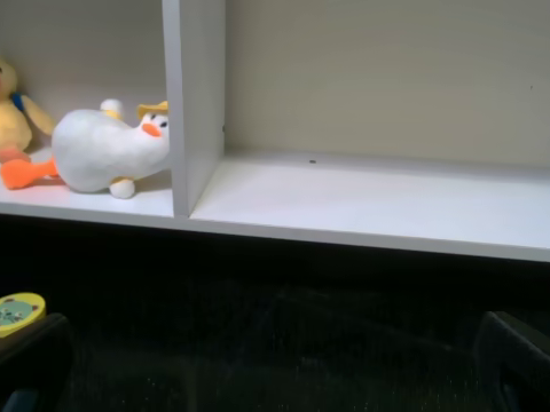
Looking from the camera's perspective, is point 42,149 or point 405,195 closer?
point 405,195

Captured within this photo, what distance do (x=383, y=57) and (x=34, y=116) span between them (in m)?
0.416

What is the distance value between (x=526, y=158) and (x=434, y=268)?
0.664ft

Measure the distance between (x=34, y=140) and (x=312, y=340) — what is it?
15.66 inches

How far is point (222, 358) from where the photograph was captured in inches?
11.66

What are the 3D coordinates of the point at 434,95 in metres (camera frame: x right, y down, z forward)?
(0.191, -0.133, 0.462)

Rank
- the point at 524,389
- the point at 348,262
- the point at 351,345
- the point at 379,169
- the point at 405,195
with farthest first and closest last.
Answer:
the point at 379,169 > the point at 348,262 > the point at 405,195 > the point at 351,345 > the point at 524,389

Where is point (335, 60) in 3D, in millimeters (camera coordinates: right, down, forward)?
(70, -172, 447)

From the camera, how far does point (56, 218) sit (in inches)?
12.76

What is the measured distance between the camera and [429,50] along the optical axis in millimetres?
441

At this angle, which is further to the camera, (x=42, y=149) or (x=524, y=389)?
(x=42, y=149)

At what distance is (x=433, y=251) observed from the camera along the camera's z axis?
0.316m

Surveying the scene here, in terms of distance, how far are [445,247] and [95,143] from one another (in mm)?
309

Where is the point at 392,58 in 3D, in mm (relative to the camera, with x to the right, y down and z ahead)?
(135, -171, 445)

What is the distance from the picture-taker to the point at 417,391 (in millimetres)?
284

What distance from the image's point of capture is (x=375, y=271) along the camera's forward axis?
41.2cm

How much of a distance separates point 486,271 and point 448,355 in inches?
5.84

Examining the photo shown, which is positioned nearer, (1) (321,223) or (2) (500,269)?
(1) (321,223)

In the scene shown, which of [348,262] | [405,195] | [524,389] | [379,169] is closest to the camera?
[524,389]

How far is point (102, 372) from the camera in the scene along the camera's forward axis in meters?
0.275

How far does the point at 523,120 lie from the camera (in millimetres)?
472

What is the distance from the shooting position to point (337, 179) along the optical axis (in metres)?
0.416

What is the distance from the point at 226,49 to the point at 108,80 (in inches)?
5.68
